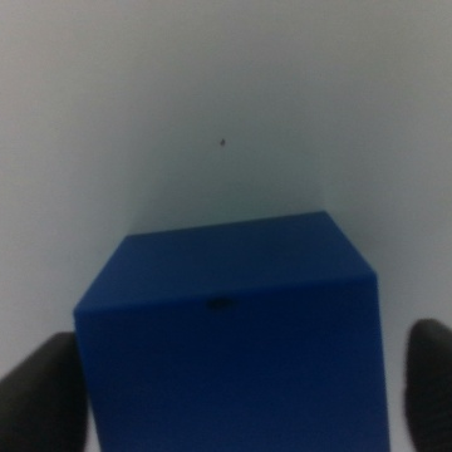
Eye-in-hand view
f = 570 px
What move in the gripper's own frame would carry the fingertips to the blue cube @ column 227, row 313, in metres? left: 0.005 / up: 0.022 / back: 0.013
